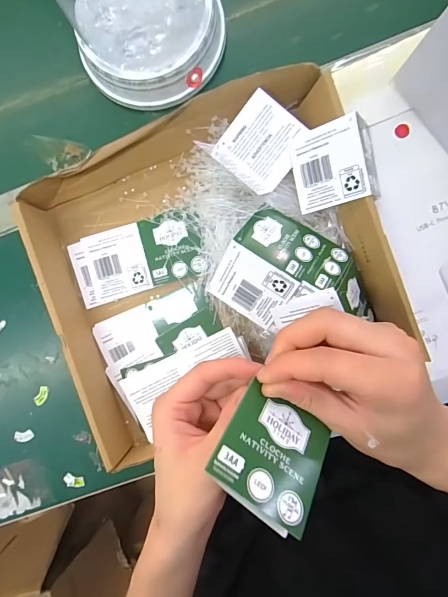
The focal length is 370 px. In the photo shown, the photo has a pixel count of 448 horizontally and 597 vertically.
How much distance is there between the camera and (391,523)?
0.332 m

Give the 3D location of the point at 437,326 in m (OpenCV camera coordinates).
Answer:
(0.215, 0.028, 0.369)

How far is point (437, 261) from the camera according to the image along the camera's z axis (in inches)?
14.44

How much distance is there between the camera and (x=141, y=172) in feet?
1.254

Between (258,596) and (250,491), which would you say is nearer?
(250,491)

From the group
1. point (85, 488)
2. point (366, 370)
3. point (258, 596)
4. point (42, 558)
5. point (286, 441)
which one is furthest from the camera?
point (42, 558)

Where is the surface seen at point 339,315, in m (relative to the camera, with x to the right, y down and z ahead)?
(0.067, 0.010, 0.213)

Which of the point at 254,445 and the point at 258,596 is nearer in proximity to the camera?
the point at 254,445

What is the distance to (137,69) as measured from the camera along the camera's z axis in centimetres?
35.6

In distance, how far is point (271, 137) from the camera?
1.125 feet

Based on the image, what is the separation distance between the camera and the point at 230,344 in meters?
0.357

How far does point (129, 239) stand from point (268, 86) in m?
0.199

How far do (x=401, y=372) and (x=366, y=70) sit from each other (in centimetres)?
32.5

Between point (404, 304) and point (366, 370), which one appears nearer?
point (366, 370)

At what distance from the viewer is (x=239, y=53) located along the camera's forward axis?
0.386 meters

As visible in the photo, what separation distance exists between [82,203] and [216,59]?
0.204 m

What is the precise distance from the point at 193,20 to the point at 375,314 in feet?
1.083

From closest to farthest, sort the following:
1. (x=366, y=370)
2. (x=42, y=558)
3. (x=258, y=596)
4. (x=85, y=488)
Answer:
1. (x=366, y=370)
2. (x=258, y=596)
3. (x=85, y=488)
4. (x=42, y=558)

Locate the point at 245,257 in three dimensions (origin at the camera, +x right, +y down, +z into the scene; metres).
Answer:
(0.019, -0.036, 0.321)

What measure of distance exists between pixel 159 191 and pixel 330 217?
17.4cm

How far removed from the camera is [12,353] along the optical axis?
40.4cm

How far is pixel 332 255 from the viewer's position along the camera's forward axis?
0.337m

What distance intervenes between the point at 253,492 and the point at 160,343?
210 mm
